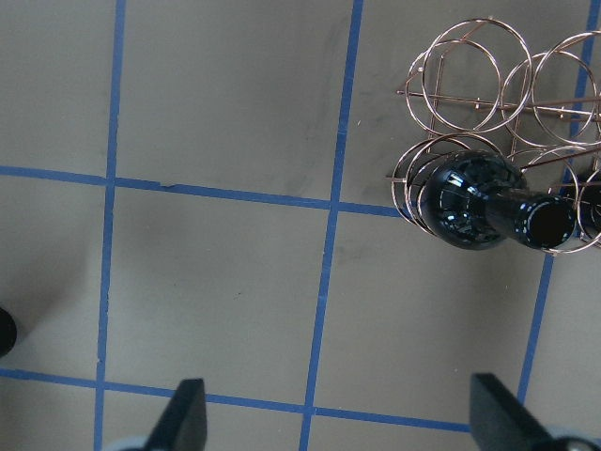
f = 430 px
| real distance the spot at (140, 201) to the spot at (290, 394) | 27.6 centimetres |
| straight-line distance the spot at (15, 238) to the spot at (96, 123) | 16.2 centimetres |
| range to the spot at (290, 394) | 50.1 centimetres |
| Distance (the spot at (4, 165), the spot at (557, 383)) | 66.3 centimetres |
